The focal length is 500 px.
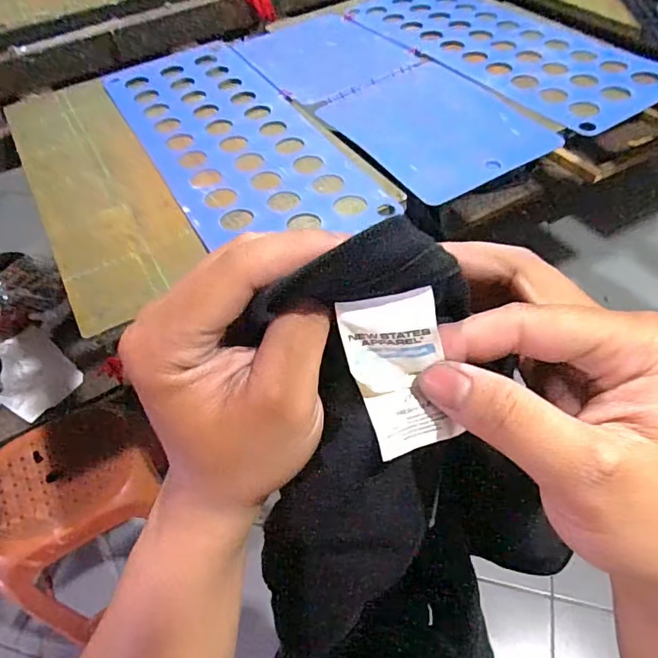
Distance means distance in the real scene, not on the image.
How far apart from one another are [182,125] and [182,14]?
331 millimetres

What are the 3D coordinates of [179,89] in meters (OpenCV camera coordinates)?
(-0.239, -0.381, 0.810)

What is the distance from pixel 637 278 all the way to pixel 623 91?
1.221 metres

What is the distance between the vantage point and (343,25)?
0.905 m

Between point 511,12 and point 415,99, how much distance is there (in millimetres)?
360

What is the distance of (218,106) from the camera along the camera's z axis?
0.764m

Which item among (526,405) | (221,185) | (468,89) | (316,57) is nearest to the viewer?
(526,405)

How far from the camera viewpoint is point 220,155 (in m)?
0.685

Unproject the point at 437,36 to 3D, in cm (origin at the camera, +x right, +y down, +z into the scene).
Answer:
(18.0, -48.6, 85.2)

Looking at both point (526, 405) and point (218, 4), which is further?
point (218, 4)

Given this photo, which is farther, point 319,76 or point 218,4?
point 218,4

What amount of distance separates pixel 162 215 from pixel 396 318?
0.526 meters

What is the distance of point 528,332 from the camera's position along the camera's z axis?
152 mm

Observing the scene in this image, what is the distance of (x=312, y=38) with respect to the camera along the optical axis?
0.882 m

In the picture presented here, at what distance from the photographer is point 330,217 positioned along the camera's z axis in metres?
0.583

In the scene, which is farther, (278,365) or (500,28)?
(500,28)

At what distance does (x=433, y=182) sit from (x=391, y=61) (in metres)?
0.302

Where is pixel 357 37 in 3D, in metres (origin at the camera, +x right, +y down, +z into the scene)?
(0.048, -0.494, 0.870)

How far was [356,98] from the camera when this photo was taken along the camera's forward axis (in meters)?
0.747

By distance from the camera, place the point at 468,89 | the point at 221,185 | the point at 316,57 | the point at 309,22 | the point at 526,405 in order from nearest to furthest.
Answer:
1. the point at 526,405
2. the point at 221,185
3. the point at 468,89
4. the point at 316,57
5. the point at 309,22

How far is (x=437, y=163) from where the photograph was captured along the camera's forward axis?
0.640m

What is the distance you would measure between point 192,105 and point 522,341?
2.499 feet

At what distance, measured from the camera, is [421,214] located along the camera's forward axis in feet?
1.946
